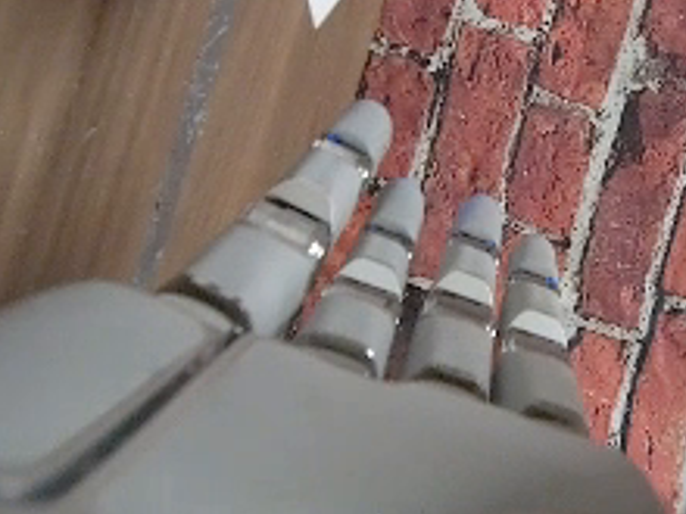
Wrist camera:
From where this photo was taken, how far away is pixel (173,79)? 10.7 inches
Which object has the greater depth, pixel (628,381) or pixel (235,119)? pixel (628,381)
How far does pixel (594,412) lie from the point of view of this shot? 20.8 inches
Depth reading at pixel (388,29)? 20.9 inches
